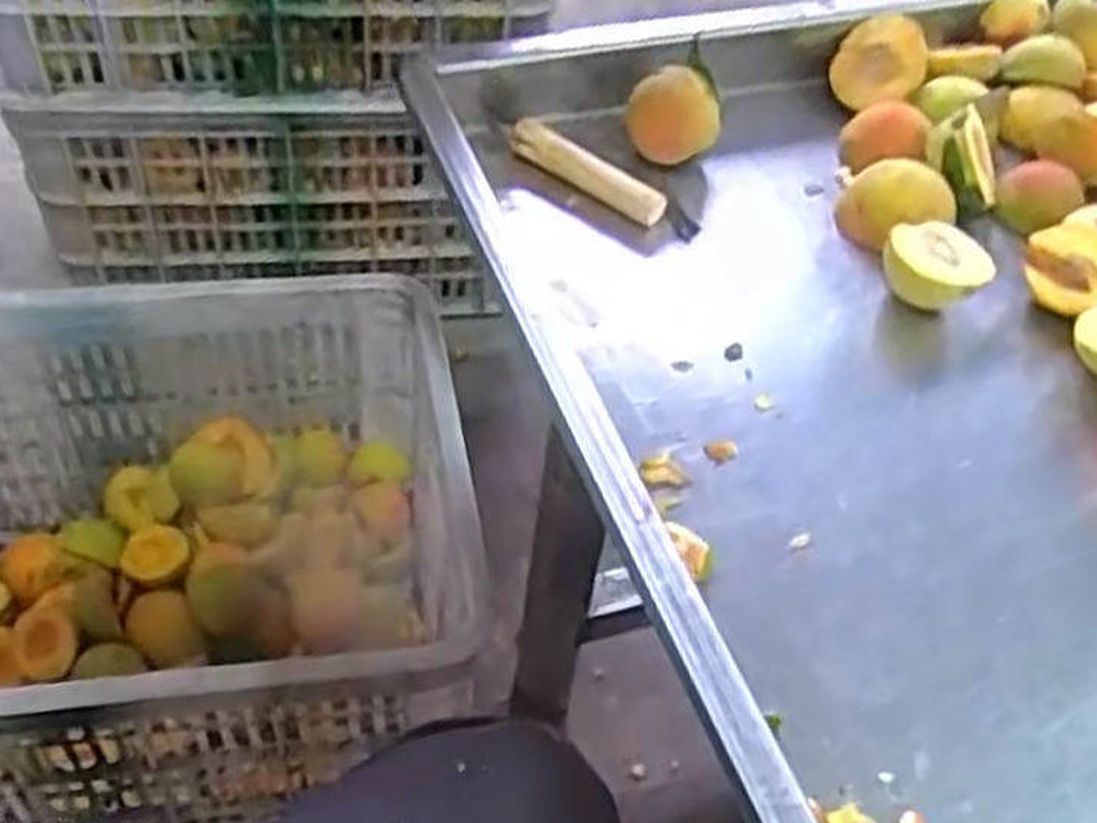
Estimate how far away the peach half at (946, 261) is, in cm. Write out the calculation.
Endpoints: (882, 268), (996, 268)
Real span ≈ 6.9 cm
Apparent span = 996 - 882 = 114 px
Focal length ≈ 1130 px
Depth = focal length · real span / apparent span = 1130 · 6.9 / 114 = 68.4 cm
